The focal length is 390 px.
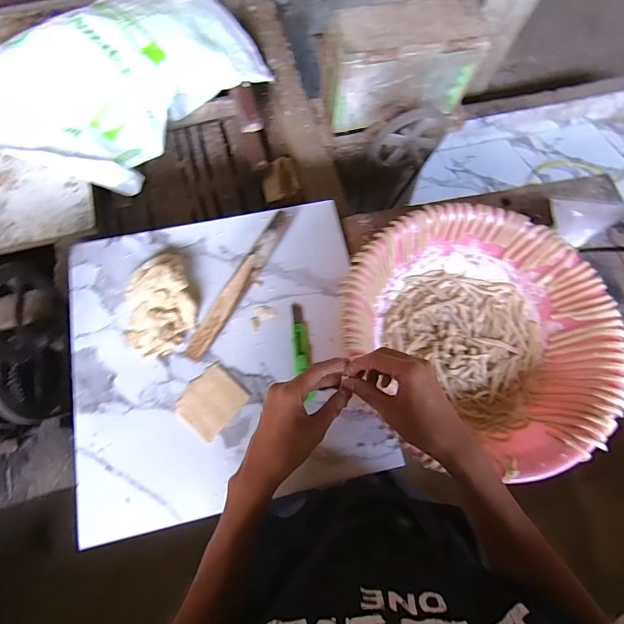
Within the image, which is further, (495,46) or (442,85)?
(495,46)

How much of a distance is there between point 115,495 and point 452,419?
516 millimetres

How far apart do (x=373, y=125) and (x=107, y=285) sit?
30.35 inches

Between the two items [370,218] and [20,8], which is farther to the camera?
[20,8]

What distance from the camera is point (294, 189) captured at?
1198 mm

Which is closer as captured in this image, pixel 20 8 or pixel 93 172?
pixel 93 172

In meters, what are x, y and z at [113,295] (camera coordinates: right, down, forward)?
(-0.354, -0.030, 0.702)

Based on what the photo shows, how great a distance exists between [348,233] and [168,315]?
360mm

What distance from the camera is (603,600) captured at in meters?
1.424

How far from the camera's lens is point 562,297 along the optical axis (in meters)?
0.650

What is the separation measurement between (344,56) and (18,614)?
1.920 meters

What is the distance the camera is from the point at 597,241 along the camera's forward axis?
79.2cm

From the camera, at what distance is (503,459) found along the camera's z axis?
1.815ft

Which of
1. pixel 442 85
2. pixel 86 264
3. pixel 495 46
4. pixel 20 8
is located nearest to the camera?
pixel 86 264

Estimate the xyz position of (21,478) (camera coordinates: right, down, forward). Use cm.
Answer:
(-59.2, 33.9, 81.9)

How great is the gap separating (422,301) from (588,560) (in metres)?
1.432

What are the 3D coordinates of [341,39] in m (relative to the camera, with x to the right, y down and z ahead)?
(0.064, -0.589, 0.824)

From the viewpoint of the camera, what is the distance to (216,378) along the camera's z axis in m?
0.655

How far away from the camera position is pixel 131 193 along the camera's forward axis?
0.984 m

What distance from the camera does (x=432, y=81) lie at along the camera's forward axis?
3.103 feet

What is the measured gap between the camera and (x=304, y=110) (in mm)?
1081

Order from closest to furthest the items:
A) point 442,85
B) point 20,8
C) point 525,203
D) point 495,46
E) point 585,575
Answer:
point 525,203 → point 442,85 → point 20,8 → point 585,575 → point 495,46

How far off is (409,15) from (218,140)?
2.241 feet
